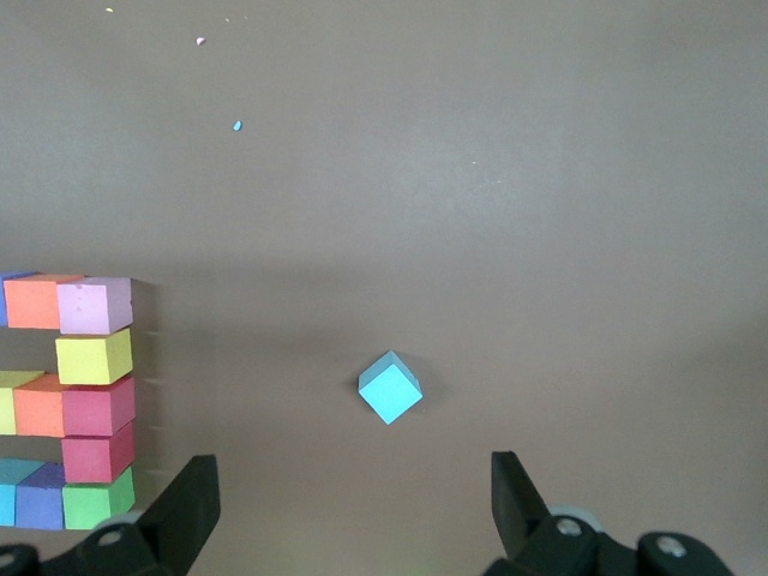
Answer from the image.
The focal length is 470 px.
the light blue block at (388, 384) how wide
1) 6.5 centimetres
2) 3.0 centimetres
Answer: 1)
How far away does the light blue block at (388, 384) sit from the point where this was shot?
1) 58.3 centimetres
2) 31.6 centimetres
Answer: 1)
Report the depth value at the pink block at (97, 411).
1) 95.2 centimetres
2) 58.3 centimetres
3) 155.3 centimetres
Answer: 2)
